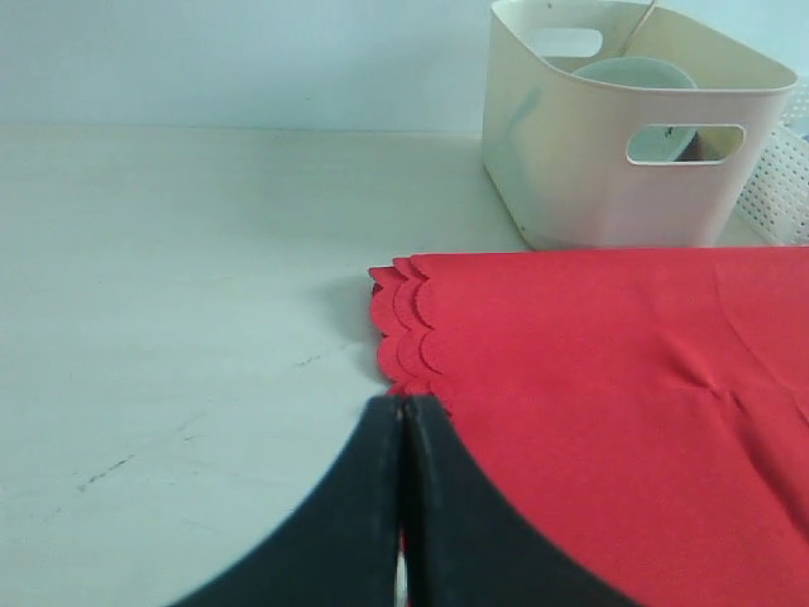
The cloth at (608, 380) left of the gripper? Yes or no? no
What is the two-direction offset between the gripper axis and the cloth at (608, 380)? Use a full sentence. Move the gripper 12 cm to the right and 12 cm down.
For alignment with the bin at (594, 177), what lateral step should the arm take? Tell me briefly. Maybe 13 cm to the right.
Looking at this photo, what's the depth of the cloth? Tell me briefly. The cloth sits about 37 cm away.
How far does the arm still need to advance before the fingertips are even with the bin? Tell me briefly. Roughly 32 cm ahead of the tips.
